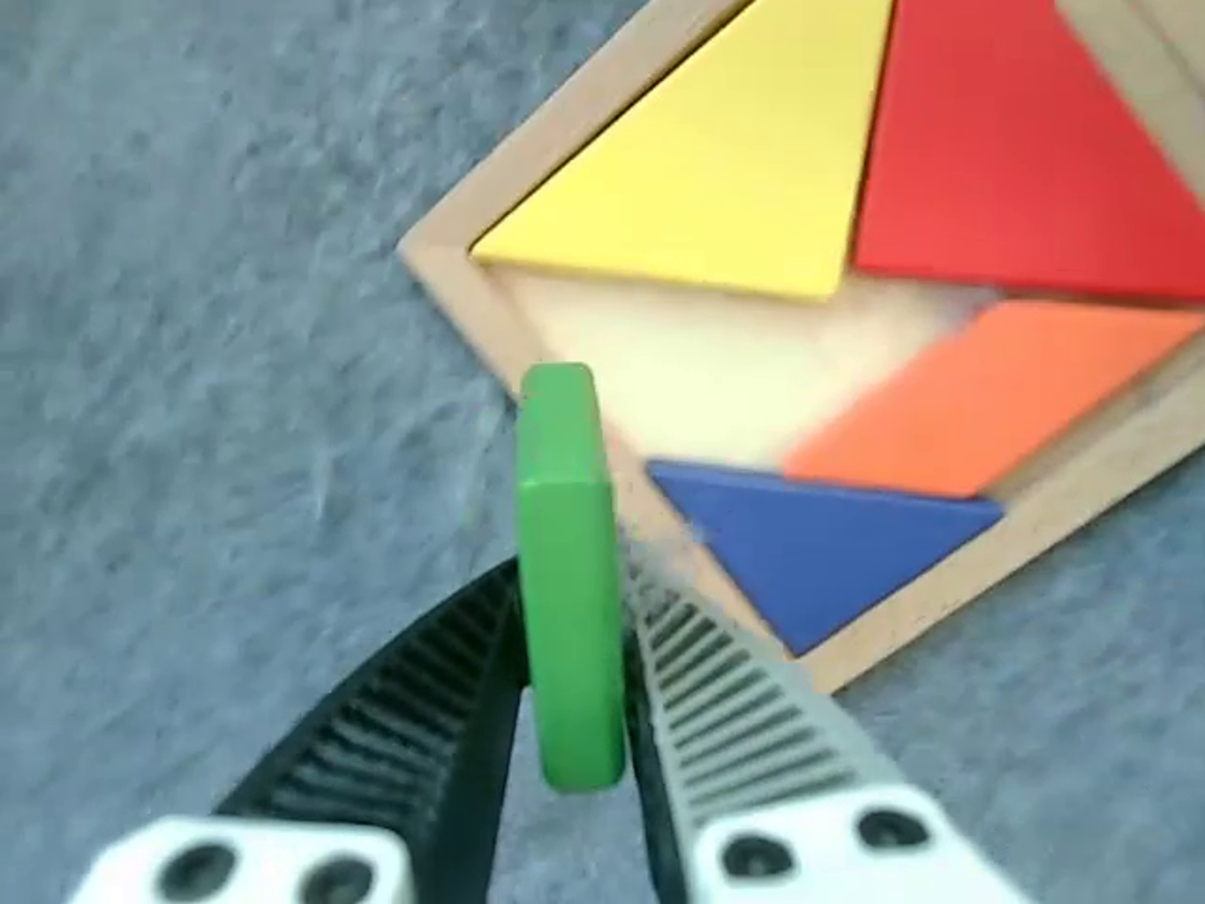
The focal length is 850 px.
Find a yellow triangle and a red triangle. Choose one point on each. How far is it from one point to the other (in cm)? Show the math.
Yellow triangle: at (722, 183), depth ≈ 14.9 cm
Red triangle: at (1013, 174), depth ≈ 14.2 cm
Gap in the image plane ≈ 4.7 cm
Depth gap = 14.9 − 14.2 = 0.7 cm
Total distance = √(gap in the image plane² + depth gap²) = √(4.7² + 0.7²) = 4.8 cm
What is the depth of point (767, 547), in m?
0.163
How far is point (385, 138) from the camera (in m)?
0.166
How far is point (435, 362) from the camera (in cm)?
17.3
